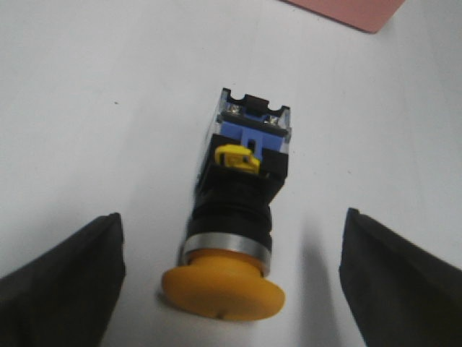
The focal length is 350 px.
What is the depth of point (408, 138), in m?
0.204
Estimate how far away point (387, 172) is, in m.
0.185
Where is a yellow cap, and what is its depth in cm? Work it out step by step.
Location: (221, 285)
Opposite edges: (163, 275), (284, 294)
Size in pixels = √((284 - 163)² + (294 - 275)²) = 122 px
Physical size ≈ 3.6 cm
Distance = focal length · physical size / size in pixels = 350 · 3.6 / 122 = 10.3 cm
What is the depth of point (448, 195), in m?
0.187
